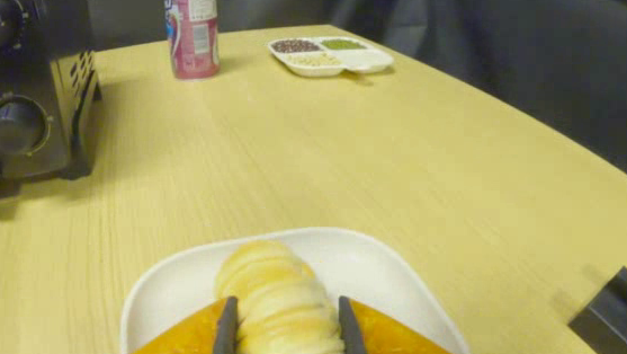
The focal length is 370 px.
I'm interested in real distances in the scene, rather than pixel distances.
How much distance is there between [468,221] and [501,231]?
26 mm

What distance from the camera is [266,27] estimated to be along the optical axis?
722mm

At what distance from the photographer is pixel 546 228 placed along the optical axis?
23.4 cm

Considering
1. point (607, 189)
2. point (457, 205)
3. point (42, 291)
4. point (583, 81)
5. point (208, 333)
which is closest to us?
point (208, 333)

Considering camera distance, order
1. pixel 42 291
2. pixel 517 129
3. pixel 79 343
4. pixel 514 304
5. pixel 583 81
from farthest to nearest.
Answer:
pixel 583 81 → pixel 517 129 → pixel 514 304 → pixel 42 291 → pixel 79 343

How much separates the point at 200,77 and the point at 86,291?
35.6 cm

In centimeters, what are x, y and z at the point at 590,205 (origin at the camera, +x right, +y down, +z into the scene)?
(24.8, 3.3, 25.9)

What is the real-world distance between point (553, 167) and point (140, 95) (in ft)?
1.512

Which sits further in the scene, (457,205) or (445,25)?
(445,25)

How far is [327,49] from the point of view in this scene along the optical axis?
0.515 m

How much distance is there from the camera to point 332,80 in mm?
449

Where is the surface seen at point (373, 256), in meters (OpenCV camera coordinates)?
(0.032, 0.048, 0.190)

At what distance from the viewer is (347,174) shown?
10.83 inches

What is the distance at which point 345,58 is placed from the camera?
48.0 centimetres

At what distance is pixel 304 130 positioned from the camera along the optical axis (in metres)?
0.331

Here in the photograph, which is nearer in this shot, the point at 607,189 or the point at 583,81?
the point at 607,189

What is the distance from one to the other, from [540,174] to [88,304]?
36.3 centimetres

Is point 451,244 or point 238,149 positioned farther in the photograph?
point 238,149

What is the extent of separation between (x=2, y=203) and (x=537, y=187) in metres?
0.436

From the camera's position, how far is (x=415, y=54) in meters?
0.897

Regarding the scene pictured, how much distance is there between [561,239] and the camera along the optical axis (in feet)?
0.733

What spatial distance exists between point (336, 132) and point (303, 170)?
74 mm

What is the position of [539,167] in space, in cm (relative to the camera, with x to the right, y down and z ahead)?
(21.6, -0.8, 30.4)
